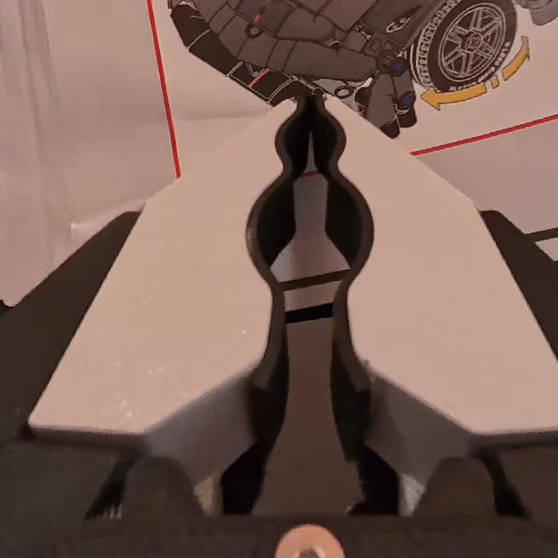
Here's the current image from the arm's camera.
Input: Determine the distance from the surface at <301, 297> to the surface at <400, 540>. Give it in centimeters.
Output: ~8.7 cm
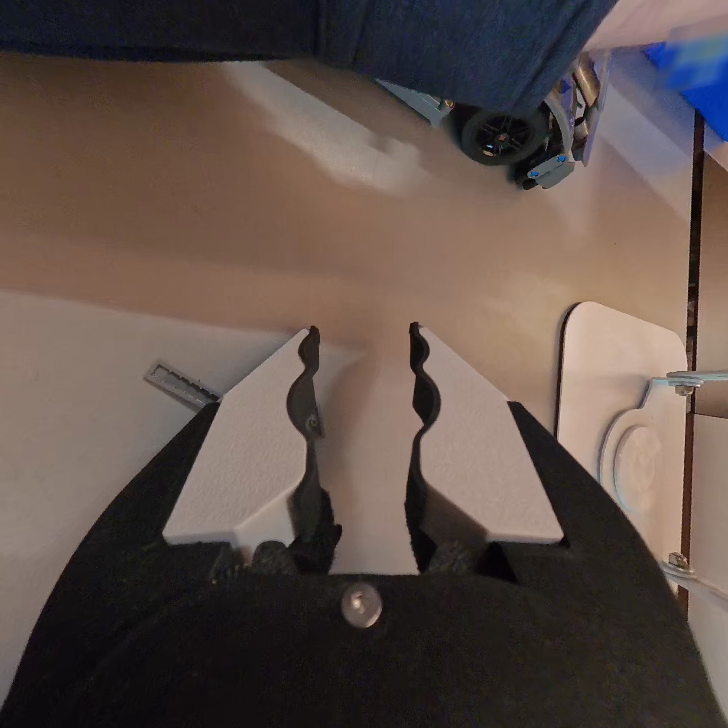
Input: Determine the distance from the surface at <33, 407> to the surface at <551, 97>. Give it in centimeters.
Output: ~23.2 cm
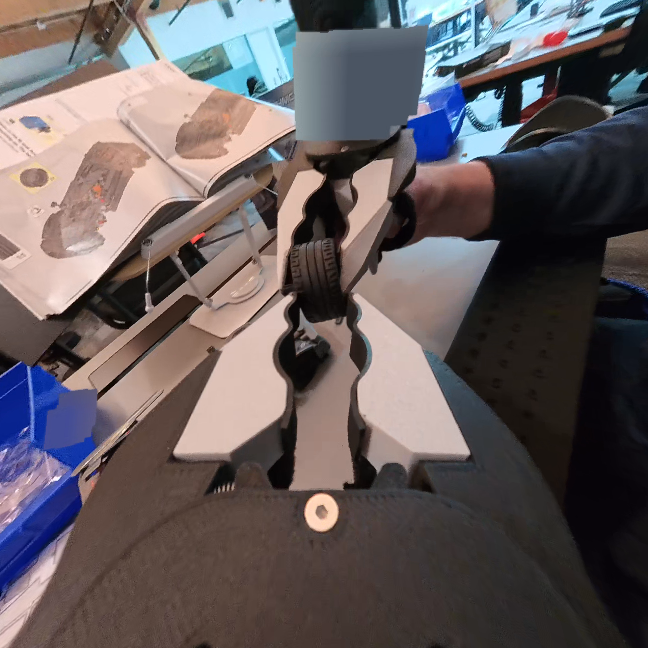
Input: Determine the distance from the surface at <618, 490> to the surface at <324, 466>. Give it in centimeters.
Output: ~22.2 cm
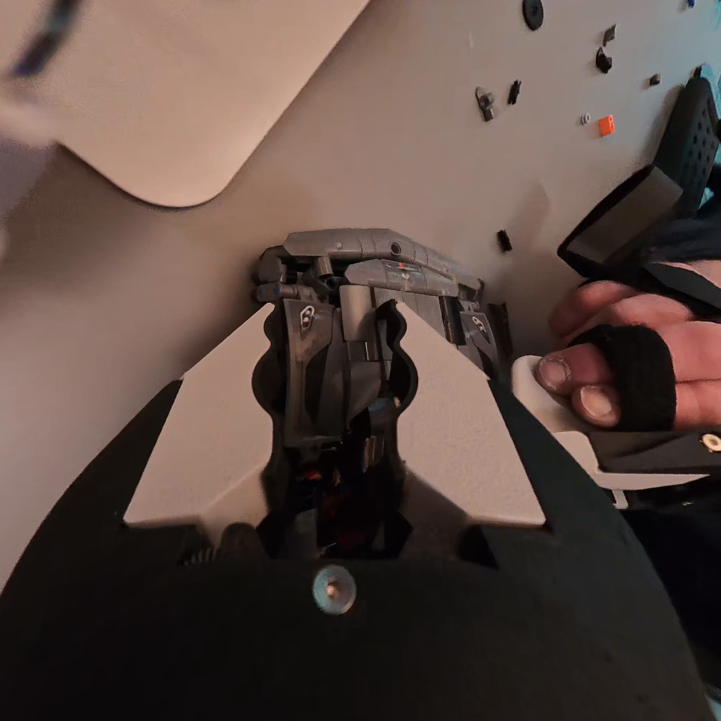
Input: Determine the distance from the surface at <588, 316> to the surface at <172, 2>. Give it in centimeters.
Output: ~23.7 cm
